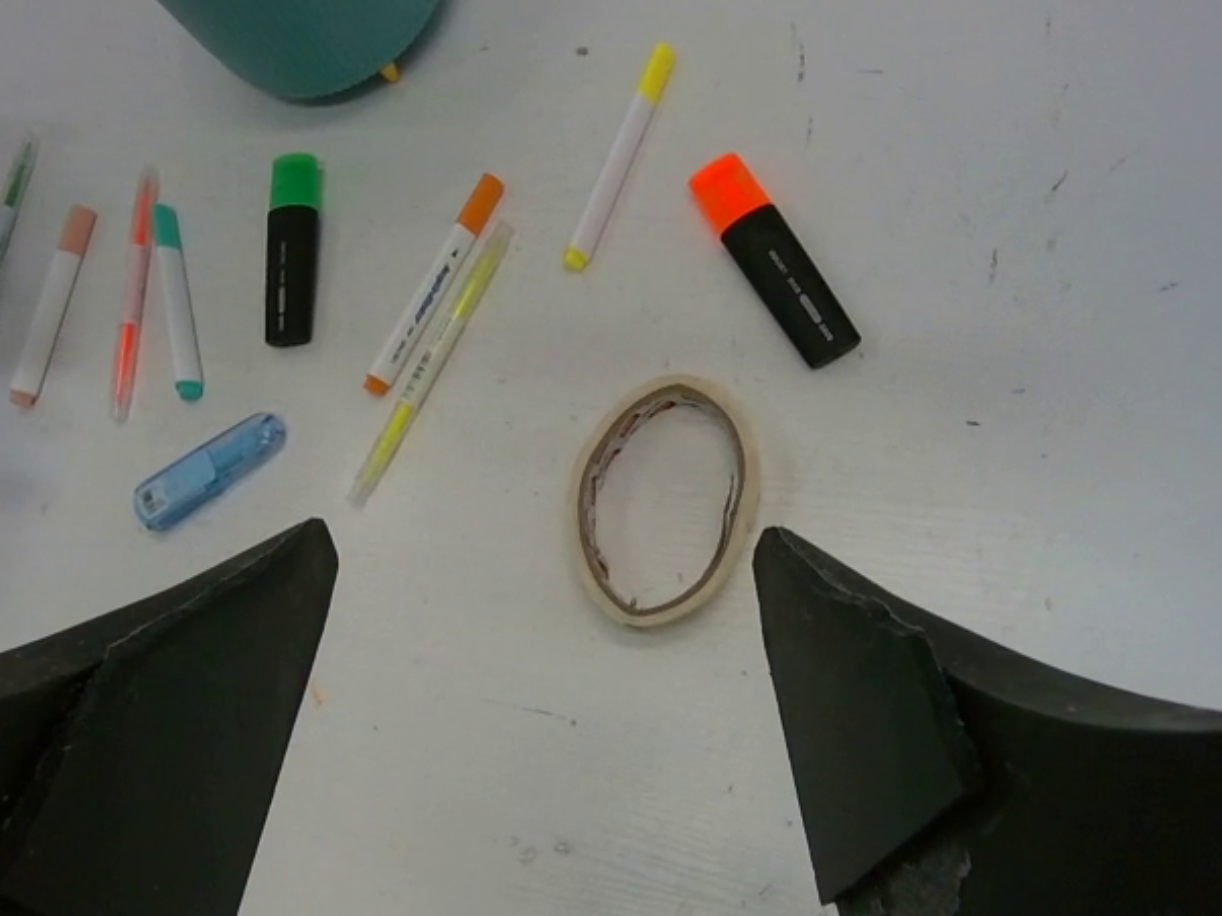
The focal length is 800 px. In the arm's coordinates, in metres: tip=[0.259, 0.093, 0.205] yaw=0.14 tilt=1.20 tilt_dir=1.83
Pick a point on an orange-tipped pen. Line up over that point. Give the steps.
Orange-tipped pen: at (436, 286)
Where the gripper would land: (686, 630)
Offset right in the picture ~ -0.115 m
Offset up in the picture ~ 0.164 m
Picture right, in the arm's axes = (cos(yaw), sin(yaw)) = (cos(0.14), sin(0.14)) = (0.990, 0.140)
Picture up, in the arm's axes = (-sin(yaw), cos(yaw)) = (-0.140, 0.990)
Move = offset right * picture right + offset up * picture up = -0.115 * (0.990, 0.140) + 0.164 * (-0.140, 0.990) = (-0.137, 0.146) m
New position = tip + move = (0.259, 0.093) + (-0.137, 0.146) = (0.122, 0.239) m
Length of the move = sqrt((-0.137)**2 + 0.146**2) = 0.200 m
Lined up already (within 0.02 m)? 0.200 >= 0.02, so no
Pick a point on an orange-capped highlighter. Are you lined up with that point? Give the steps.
Orange-capped highlighter: at (779, 264)
Where the gripper would land: (686, 630)
Offset right in the picture ~ 0.047 m
Offset up in the picture ~ 0.150 m
Picture right, in the arm's axes = (cos(yaw), sin(yaw)) = (cos(0.14), sin(0.14)) = (0.990, 0.140)
Picture up, in the arm's axes = (-sin(yaw), cos(yaw)) = (-0.140, 0.990)
Move = offset right * picture right + offset up * picture up = 0.047 * (0.990, 0.140) + 0.150 * (-0.140, 0.990) = (0.026, 0.155) m
New position = tip + move = (0.259, 0.093) + (0.026, 0.155) = (0.285, 0.248) m
Length of the move = sqrt(0.026**2 + 0.155**2) = 0.157 m
Lined up (within 0.02 m)? 0.157 >= 0.02, so no
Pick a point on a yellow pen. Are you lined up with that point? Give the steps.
Yellow pen: at (428, 365)
Where the gripper would land: (686, 630)
Offset right in the picture ~ -0.117 m
Offset up in the picture ~ 0.123 m
Picture right, in the arm's axes = (cos(yaw), sin(yaw)) = (cos(0.14), sin(0.14)) = (0.990, 0.140)
Picture up, in the arm's axes = (-sin(yaw), cos(yaw)) = (-0.140, 0.990)
Move = offset right * picture right + offset up * picture up = -0.117 * (0.990, 0.140) + 0.123 * (-0.140, 0.990) = (-0.133, 0.105) m
New position = tip + move = (0.259, 0.093) + (-0.133, 0.105) = (0.126, 0.198) m
Length of the move = sqrt((-0.133)**2 + 0.105**2) = 0.169 m
Lined up (within 0.02 m)? 0.169 >= 0.02, so no
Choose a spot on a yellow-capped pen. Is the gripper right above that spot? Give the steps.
Yellow-capped pen: at (615, 153)
Where the gripper would land: (686, 630)
Offset right in the picture ~ -0.027 m
Offset up in the picture ~ 0.227 m
Picture right, in the arm's axes = (cos(yaw), sin(yaw)) = (cos(0.14), sin(0.14)) = (0.990, 0.140)
Picture up, in the arm's axes = (-sin(yaw), cos(yaw)) = (-0.140, 0.990)
Move = offset right * picture right + offset up * picture up = -0.027 * (0.990, 0.140) + 0.227 * (-0.140, 0.990) = (-0.059, 0.221) m
New position = tip + move = (0.259, 0.093) + (-0.059, 0.221) = (0.200, 0.314) m
Length of the move = sqrt((-0.059)**2 + 0.221**2) = 0.229 m
Lined up (within 0.02 m)? 0.229 >= 0.02, so no
